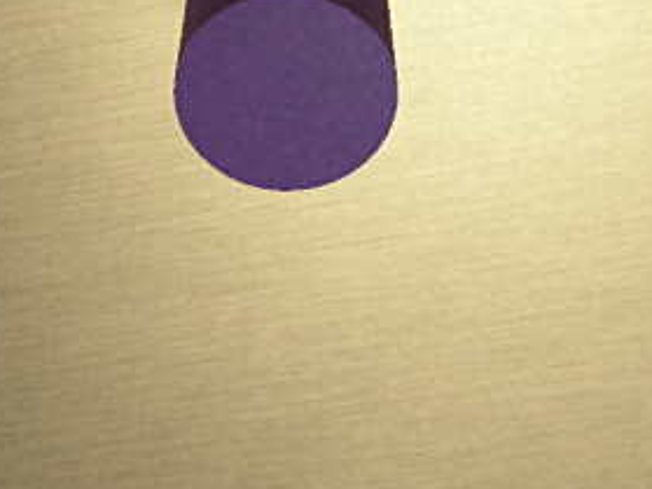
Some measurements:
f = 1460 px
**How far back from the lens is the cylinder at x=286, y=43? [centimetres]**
Approximately 17.8 centimetres.

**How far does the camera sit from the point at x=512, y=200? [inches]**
9.1 inches from the camera.

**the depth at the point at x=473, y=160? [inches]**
Estimated at 9.0 inches.

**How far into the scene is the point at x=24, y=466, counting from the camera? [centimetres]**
I'd say 26.3 centimetres.

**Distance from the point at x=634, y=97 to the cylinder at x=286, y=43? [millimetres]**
It comes to 68 millimetres.

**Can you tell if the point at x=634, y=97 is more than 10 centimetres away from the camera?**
Yes.

